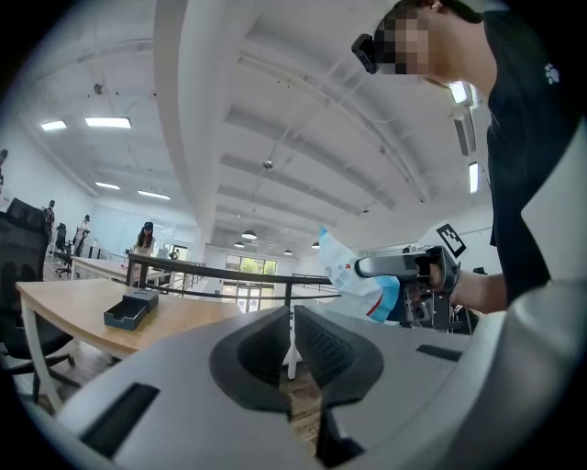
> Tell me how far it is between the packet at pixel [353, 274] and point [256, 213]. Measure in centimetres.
A straight line from the packet at pixel [353, 274] to point [256, 213] would be 652.9 cm long.
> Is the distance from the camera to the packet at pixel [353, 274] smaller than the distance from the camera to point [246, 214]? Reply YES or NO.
YES.
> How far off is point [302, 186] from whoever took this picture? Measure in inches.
Point [302, 186] lies at roughly 172.6 in from the camera.
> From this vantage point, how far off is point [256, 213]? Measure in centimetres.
Seen from the camera, point [256, 213] lies at a depth of 635.9 cm.
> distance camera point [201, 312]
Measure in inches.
The camera is separated from point [201, 312] by 27.8 in.
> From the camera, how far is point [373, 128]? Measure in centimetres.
From the lens, point [373, 128] is about 185.1 cm away.
